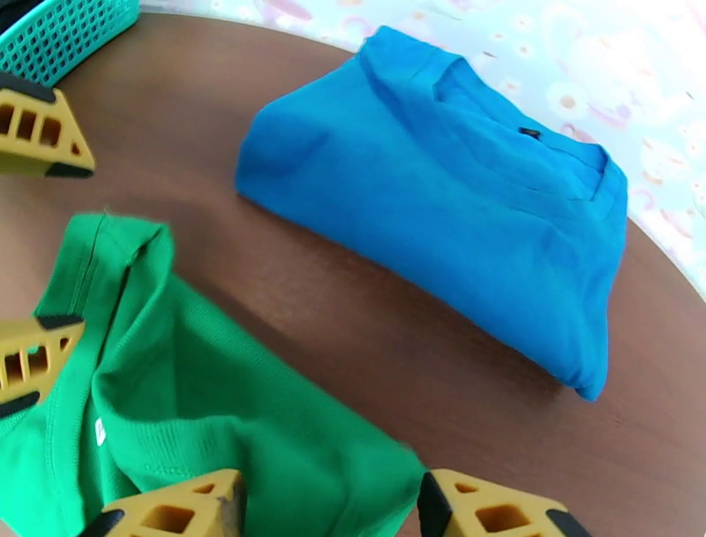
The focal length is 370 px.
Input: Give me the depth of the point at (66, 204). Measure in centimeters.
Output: It's 18.4 centimeters away.
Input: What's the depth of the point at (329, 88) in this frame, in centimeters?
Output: Its depth is about 19.0 centimeters.
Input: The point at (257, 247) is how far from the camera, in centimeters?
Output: 19.1 centimeters, roughly.
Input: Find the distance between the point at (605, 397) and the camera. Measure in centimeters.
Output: 19.2 centimeters from the camera.
